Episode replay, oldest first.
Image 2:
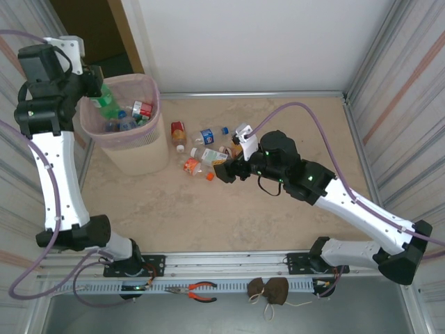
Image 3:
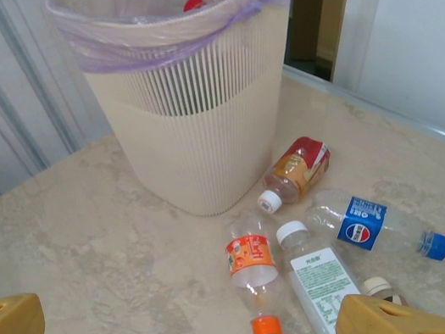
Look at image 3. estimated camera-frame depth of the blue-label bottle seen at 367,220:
39.8 centimeters
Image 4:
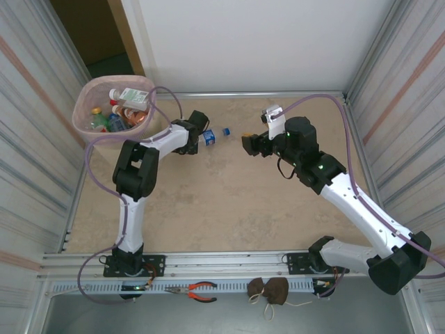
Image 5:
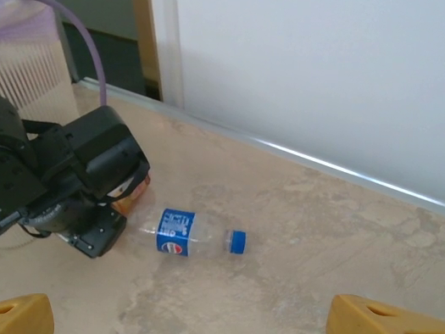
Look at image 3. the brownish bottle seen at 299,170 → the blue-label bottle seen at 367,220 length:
11.3 centimeters
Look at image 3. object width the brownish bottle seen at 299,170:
5.9 centimeters
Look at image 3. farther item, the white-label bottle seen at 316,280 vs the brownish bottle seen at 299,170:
the brownish bottle
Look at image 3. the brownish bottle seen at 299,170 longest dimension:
13.4 centimeters
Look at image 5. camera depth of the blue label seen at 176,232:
42.9 centimeters
